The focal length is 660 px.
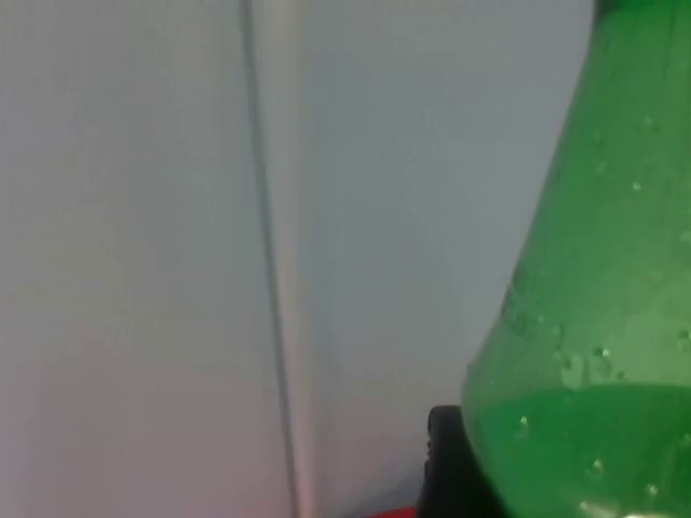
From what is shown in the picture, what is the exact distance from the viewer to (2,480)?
0.858 feet

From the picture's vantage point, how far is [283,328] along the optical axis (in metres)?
0.30

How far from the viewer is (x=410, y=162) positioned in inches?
12.14

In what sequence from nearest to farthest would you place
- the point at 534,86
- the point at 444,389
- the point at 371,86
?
the point at 371,86
the point at 534,86
the point at 444,389

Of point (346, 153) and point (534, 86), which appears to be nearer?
point (346, 153)

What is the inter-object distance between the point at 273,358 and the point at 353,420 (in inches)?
3.42

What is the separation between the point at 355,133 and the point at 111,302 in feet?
0.40

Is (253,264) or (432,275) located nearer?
(253,264)

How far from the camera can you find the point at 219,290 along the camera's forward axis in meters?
0.28

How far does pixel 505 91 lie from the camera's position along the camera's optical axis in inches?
12.69

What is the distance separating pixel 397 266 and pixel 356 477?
0.15 metres

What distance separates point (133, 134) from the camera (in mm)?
238

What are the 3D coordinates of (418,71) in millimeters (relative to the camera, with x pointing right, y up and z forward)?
(30, 87, 291)

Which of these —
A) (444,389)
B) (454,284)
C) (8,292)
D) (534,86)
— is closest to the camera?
(8,292)

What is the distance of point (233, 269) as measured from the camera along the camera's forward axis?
281 millimetres

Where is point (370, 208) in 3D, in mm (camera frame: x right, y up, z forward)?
(10, 29, 304)

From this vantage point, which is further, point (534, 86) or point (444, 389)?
point (444, 389)

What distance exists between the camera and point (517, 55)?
0.32m

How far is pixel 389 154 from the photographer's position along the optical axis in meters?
0.30

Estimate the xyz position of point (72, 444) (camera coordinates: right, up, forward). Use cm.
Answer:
(-11.3, -7.1, 27.2)

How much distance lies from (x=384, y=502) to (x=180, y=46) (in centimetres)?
32.6

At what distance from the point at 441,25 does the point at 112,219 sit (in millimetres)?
161

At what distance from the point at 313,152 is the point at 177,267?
0.238 feet
